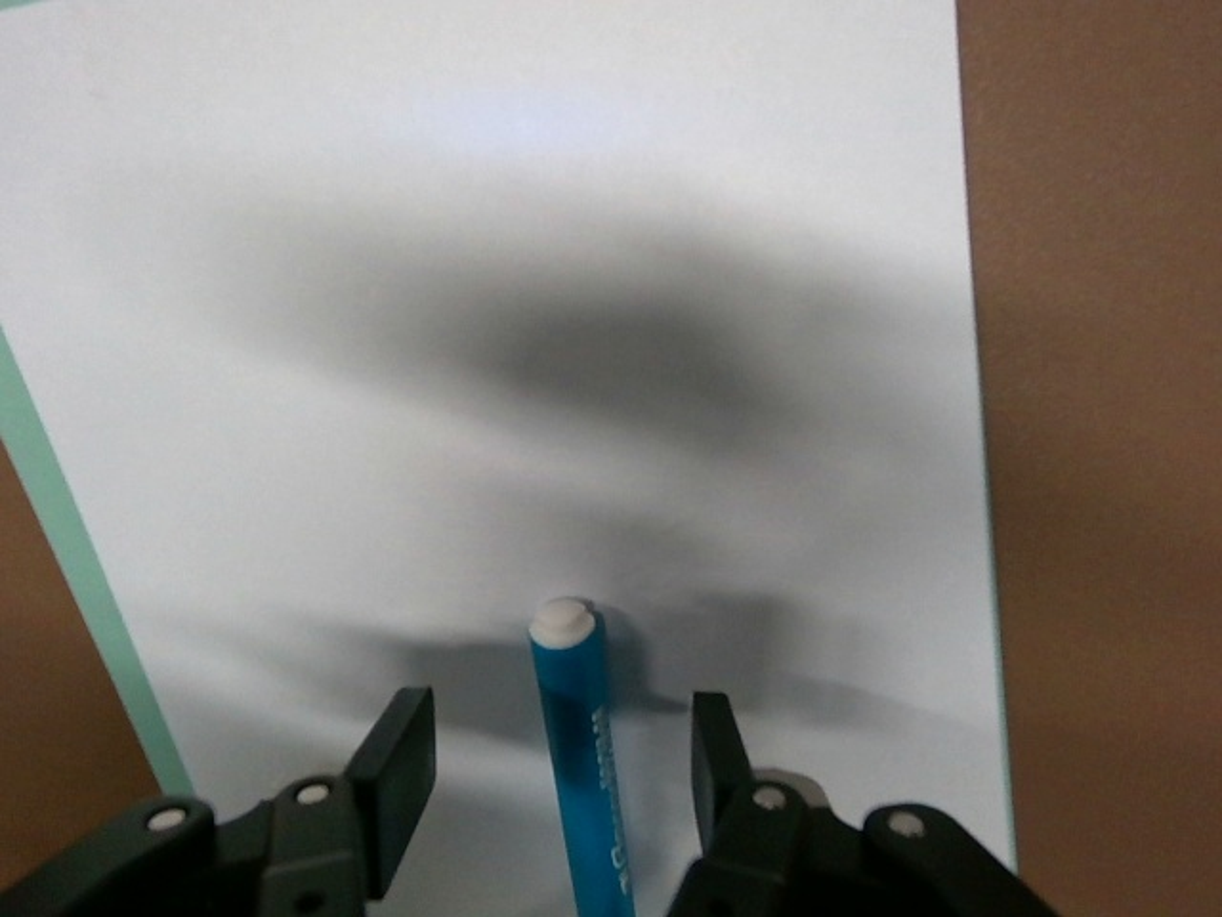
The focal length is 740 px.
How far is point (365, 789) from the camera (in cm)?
11.8
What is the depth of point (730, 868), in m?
0.091
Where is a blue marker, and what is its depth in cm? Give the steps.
Position in the image: (566, 631)
Opposite edges: (552, 762), (611, 756)
Apparent size = sqrt((611 - 552)^2 + (762 - 756)^2) = 59 px
Actual size ≈ 1.3 cm
Distance = focal length * actual size / apparent size = 740 * 1.3 / 59 = 16.3 cm
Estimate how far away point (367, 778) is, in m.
0.119
